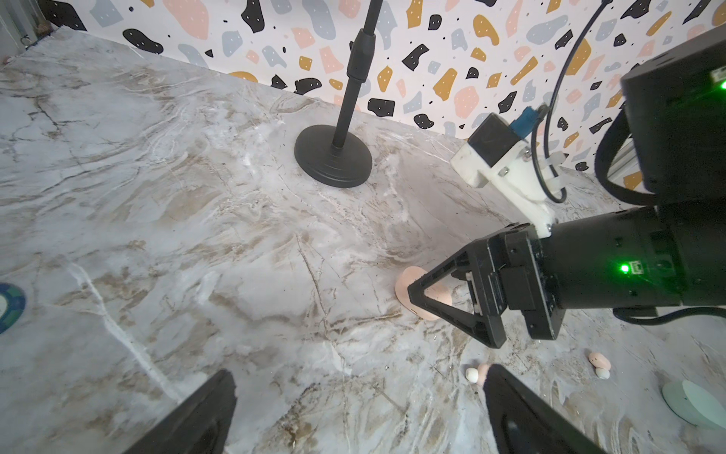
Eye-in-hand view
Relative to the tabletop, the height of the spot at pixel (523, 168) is 0.157 m.
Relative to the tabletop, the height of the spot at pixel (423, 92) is 0.049 m.
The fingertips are 0.131 m off the tabletop.
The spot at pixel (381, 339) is 0.000 m above the tabletop.
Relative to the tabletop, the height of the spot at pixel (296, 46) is 0.055 m.
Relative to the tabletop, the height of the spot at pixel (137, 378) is 0.000 m.
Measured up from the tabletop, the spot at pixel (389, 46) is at 0.098 m.
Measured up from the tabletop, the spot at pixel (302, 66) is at 0.029 m.
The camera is 0.232 m above the tabletop.
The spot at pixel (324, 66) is 0.040 m above the tabletop.
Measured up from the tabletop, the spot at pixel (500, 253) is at 0.127 m.
